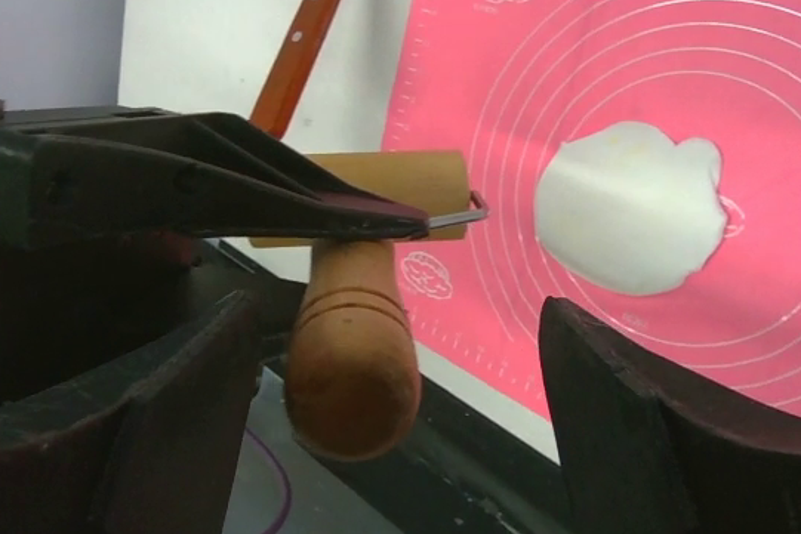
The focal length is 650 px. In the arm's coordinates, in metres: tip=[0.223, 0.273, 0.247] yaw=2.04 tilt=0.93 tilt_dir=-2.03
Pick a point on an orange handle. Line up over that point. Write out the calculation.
Orange handle: at (298, 42)
Where the gripper would land: (398, 303)
Error right in the picture ≈ -0.220 m
Error up in the picture ≈ 0.087 m
Picture right, in the arm's axes = (cos(yaw), sin(yaw)) = (cos(2.04), sin(2.04)) = (-0.452, 0.892)
Picture up, in the arm's axes = (-sin(yaw), cos(yaw)) = (-0.892, -0.452)
Move = error right × picture right + error up × picture up = -0.220 × (-0.452, 0.892) + 0.087 × (-0.892, -0.452) = (0.022, -0.236) m
Target = tip + move = (0.223, 0.273) + (0.022, -0.236) = (0.245, 0.037) m
Distance to move = √(0.022² + (-0.236)²) = 0.237 m
Lined up before moving (within 0.02 m)? 0.237 ≥ 0.02, so no
